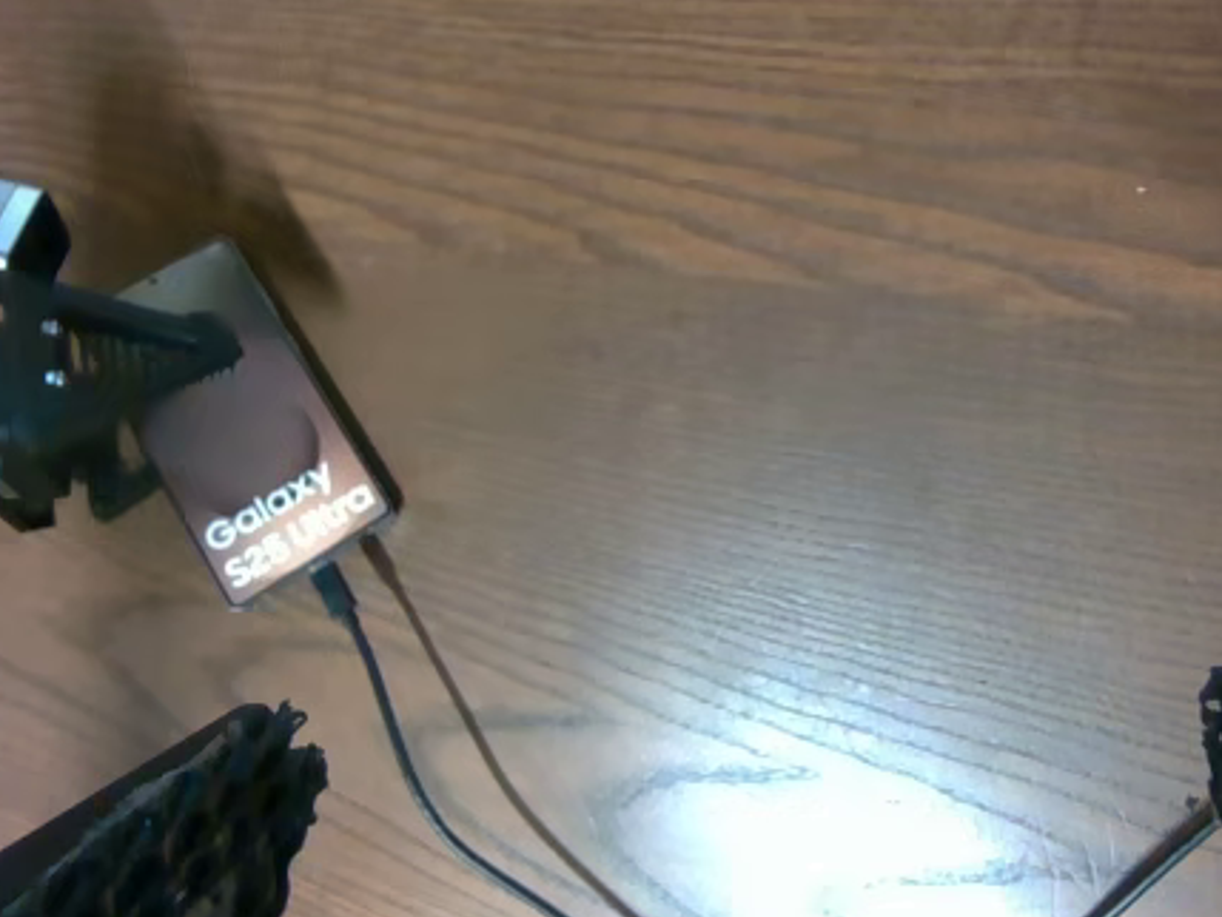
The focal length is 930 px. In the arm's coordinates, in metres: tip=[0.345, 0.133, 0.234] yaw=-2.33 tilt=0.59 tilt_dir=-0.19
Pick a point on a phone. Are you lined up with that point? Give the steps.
Phone: pixel (254, 445)
Going straight down, the gripper lands at: (960, 554)
Offset right in the image ≈ -0.294 m
Offset up in the image ≈ 0.037 m
Image right, in the arm's axes = (cos(yaw), sin(yaw)) = (cos(-2.33), sin(-2.33)) = (-0.688, -0.725)
Image up, in the arm's axes = (-sin(yaw), cos(yaw)) = (0.725, -0.688)
Move = offset right × image right + offset up × image up = -0.294 × (-0.688, -0.725) + 0.037 × (0.725, -0.688) = (0.229, 0.188) m
Target = tip + move = (0.345, 0.133) + (0.229, 0.188) = (0.574, 0.321) m
Distance to move = √(0.229² + 0.188²) = 0.296 m
Lined up (within 0.02 m)? 0.296 ≥ 0.02, so no
